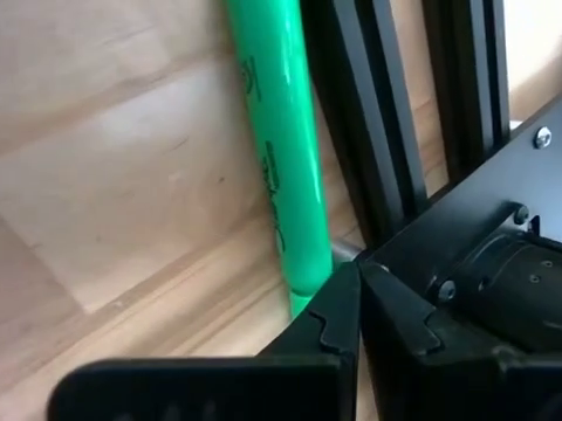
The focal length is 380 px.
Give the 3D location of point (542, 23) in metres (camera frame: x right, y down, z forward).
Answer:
(0.134, -0.096, 0.178)

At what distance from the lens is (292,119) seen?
0.103 metres

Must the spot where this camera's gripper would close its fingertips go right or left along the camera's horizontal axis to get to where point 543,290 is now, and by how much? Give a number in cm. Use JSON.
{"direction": "right", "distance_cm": 6.8}

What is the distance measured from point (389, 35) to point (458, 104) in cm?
5.3

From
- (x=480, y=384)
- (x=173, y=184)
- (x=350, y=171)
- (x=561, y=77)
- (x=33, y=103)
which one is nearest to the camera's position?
(x=480, y=384)

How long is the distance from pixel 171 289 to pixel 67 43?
2.69 inches

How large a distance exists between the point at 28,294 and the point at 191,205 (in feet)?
0.144

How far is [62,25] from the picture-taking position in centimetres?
8.7

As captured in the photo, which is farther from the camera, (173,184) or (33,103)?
(173,184)

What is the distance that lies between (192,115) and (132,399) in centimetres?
8.2

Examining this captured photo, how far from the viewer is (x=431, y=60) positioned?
144 millimetres

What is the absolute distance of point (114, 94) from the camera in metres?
0.096

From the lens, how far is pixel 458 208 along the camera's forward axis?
14.2cm

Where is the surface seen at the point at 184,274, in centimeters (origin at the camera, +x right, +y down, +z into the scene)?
(-2.9, 1.9, 11.8)

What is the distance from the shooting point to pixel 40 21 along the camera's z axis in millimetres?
85

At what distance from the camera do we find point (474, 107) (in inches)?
5.62

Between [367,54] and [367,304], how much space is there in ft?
0.254

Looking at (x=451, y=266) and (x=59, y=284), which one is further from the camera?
(x=451, y=266)

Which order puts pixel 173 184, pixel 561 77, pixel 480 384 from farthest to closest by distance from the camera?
pixel 561 77 > pixel 173 184 > pixel 480 384

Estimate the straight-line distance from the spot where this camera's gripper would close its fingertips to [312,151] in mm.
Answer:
38

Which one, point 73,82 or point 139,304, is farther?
point 139,304

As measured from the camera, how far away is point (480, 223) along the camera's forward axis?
152 millimetres

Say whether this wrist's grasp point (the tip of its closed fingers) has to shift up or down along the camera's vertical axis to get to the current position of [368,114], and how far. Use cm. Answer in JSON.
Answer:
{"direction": "up", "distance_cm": 4.9}

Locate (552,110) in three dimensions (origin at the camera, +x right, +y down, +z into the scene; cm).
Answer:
(12.7, -4.7, 16.2)

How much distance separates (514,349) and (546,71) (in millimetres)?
157

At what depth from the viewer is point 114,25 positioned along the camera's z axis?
0.302 ft

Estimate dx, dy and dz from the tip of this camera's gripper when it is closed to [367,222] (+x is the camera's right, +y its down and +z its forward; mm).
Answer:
(10, -14, 35)
